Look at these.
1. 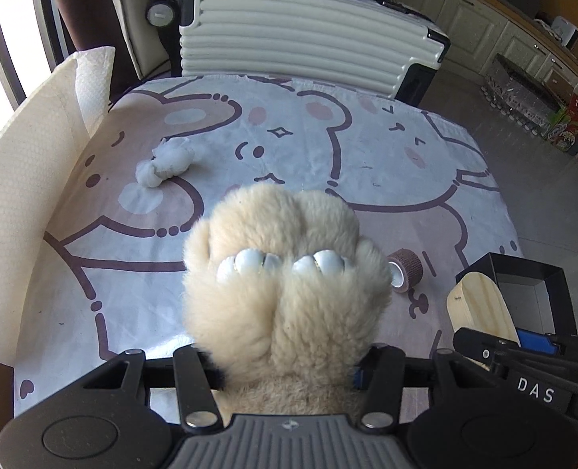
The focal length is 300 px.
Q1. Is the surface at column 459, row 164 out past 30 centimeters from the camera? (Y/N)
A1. Y.

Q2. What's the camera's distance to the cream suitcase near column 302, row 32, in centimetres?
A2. Approx. 42.7 centimeters.

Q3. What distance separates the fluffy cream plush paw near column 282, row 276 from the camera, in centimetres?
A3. Approx. 10.1 centimeters.

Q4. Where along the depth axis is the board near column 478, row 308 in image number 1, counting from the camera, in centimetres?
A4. Approx. 18.0 centimeters.

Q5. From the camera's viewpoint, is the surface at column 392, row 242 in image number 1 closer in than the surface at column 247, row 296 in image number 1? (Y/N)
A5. N.

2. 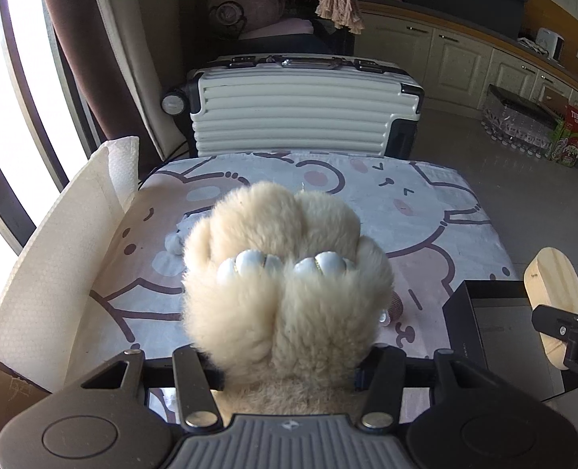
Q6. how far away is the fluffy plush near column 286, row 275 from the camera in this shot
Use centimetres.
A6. Approx. 10.1 centimeters.

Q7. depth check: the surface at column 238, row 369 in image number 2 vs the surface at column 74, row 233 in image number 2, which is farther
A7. The surface at column 74, row 233 in image number 2.

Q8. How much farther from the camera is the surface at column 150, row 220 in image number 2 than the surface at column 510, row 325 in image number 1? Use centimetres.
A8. 33.9 centimeters.

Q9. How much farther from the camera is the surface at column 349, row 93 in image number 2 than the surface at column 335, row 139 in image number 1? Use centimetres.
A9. 9.7 centimeters.

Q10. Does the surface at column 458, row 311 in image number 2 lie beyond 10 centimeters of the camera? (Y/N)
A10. Y.

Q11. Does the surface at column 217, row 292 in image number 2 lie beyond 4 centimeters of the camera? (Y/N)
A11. Y.

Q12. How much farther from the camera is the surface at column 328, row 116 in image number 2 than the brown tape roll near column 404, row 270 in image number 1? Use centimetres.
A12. 28.3 centimeters.

